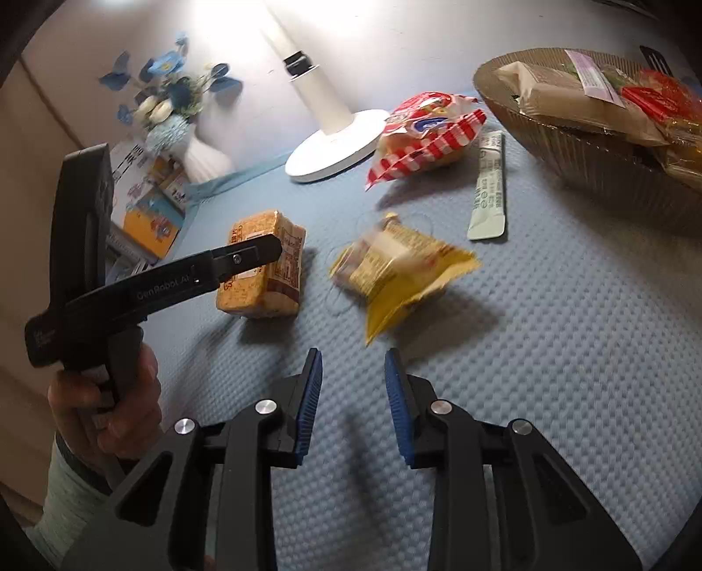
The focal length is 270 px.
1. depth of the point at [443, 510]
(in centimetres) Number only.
4.1
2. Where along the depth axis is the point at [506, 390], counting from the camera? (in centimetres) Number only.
10.3
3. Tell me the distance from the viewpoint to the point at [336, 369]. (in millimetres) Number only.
154
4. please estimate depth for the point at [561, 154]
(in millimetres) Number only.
102
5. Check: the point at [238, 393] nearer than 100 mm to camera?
no
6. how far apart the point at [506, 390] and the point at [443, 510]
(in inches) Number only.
3.1
